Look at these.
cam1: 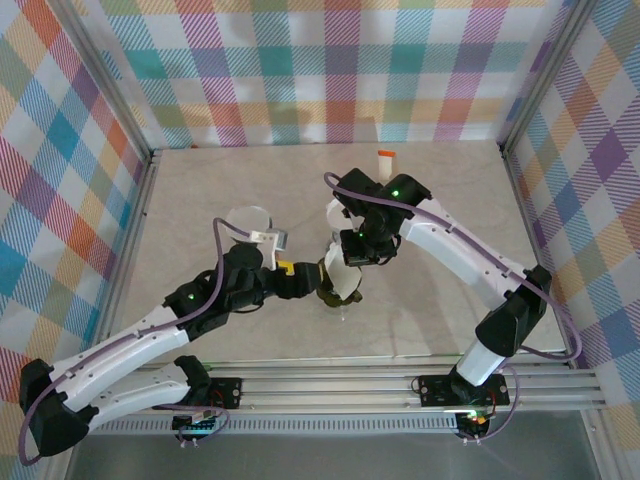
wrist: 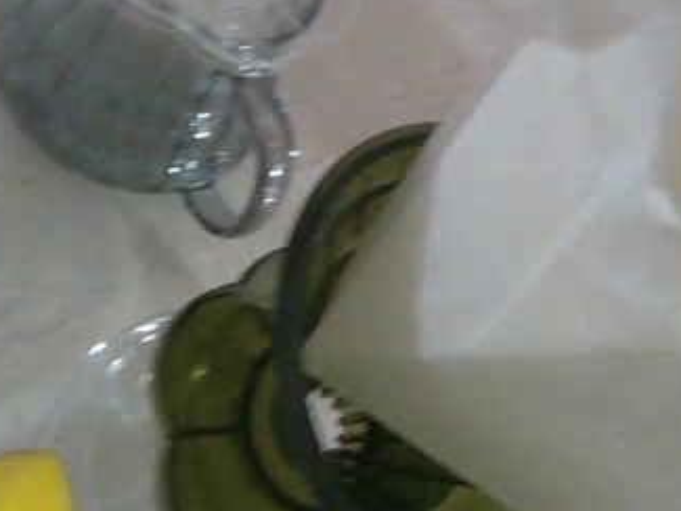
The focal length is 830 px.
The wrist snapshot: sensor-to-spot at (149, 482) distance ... 30 centimeters
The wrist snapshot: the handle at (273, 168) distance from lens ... 27 centimeters
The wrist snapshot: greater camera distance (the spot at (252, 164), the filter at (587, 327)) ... The spot at (252, 164)
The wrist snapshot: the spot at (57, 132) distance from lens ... 29 centimeters
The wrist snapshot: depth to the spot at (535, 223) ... 15 centimeters
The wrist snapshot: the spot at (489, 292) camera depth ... 15 centimeters
